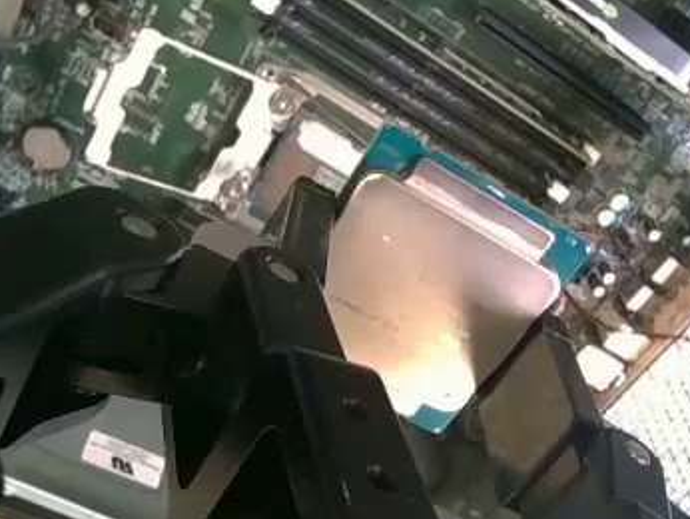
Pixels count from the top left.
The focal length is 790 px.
**Question:** Does the camera see the spot at 118,226 at a greater distance than the spot at 673,244? Answer yes or no.
**Answer:** No.

**Question:** How far is the spot at 36,390 from the spot at 140,154?
**Answer:** 278 mm.

**Question:** What's the depth of the spot at 140,154 in this frame?
**Answer:** 359 mm.

**Question:** Say which is nearer to the lens: the spot at 198,48 or the spot at 36,390.
**Answer:** The spot at 36,390.

